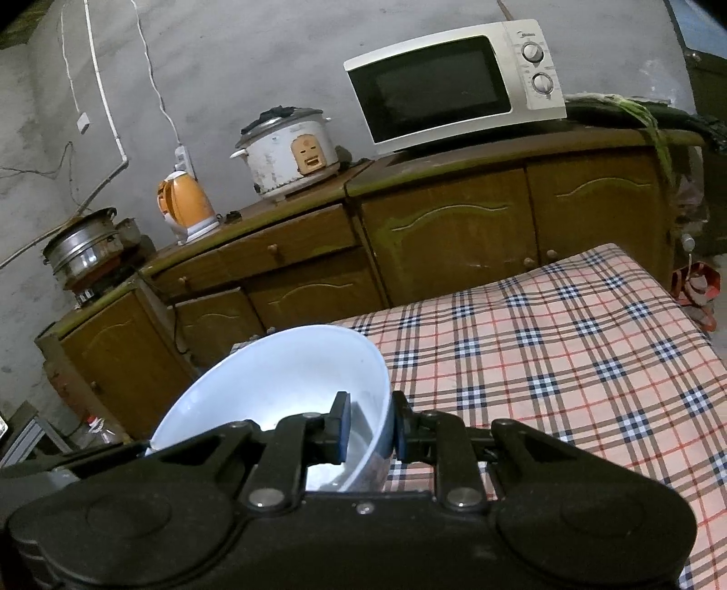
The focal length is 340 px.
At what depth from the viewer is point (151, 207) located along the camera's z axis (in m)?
1.397

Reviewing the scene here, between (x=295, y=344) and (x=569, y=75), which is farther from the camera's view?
(x=569, y=75)

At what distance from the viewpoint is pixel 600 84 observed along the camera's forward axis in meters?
0.742

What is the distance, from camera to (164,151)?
1220 mm

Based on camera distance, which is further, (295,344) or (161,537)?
(295,344)

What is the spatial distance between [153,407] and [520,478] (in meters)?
1.396

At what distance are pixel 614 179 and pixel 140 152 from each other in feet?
6.071

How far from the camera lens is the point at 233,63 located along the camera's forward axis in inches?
38.16

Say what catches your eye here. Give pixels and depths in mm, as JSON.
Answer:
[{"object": "table", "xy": [568, 354], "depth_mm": 429}, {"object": "steel pot", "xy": [83, 248], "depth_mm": 867}]

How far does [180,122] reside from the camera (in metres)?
1.134

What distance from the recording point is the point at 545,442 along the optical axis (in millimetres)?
74

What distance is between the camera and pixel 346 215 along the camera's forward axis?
73.2 cm

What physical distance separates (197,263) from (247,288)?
17.6cm

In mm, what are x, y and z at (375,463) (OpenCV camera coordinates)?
(3, 44, 96)

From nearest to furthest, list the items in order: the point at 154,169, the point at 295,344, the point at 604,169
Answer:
the point at 295,344 → the point at 604,169 → the point at 154,169

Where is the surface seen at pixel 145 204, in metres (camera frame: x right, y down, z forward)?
(-1.113, -0.579, 1.389)

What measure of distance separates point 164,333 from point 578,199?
4.314 feet

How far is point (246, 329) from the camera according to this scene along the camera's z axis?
1.002 m
